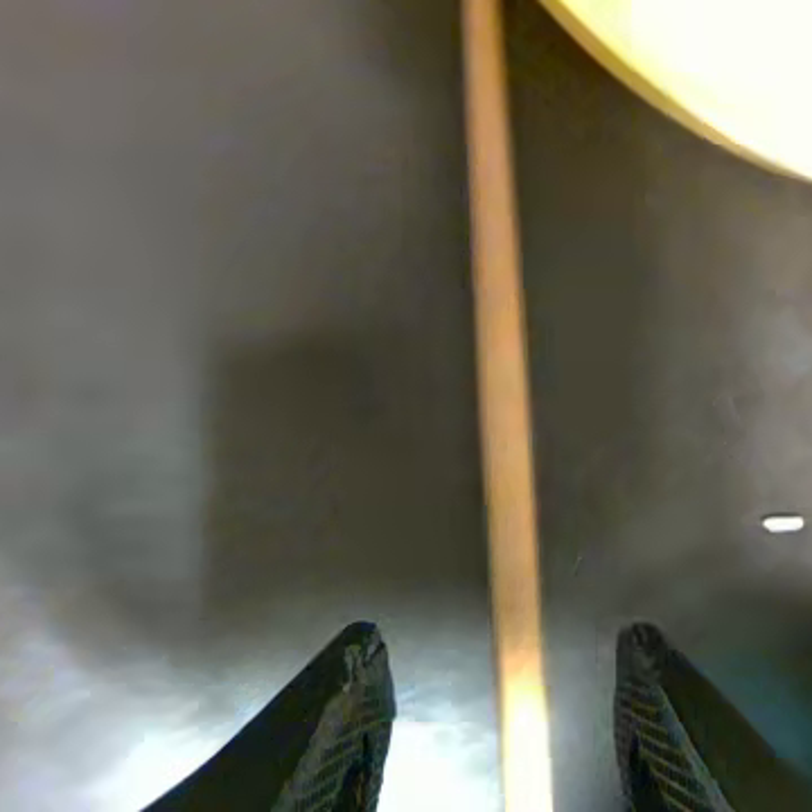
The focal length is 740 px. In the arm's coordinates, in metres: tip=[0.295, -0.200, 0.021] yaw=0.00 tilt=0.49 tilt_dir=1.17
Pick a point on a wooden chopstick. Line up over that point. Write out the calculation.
Wooden chopstick: pixel (497, 386)
Going straight down, the gripper lands at: (455, 611)
Offset right in the image ~ 0.006 m
Offset up in the image ~ 0.037 m
Image right, in the arm's axes = (cos(yaw), sin(yaw)) = (cos(0.00), sin(0.00)) = (1.000, 0.000)
Image up, in the arm's axes = (-sin(yaw), cos(yaw)) = (0.000, 1.000)
Move = offset right * image right + offset up * image up = 0.006 * (1.000, 0.000) + 0.037 * (0.000, 1.000) = (0.006, 0.037) m
Target = tip + move = (0.295, -0.200) + (0.006, 0.037) = (0.301, -0.163) m
Distance to move = sqrt(0.006**2 + 0.037**2) = 0.037 m
Lined up before the move (within 0.02 m)? 0.037 >= 0.02, so no
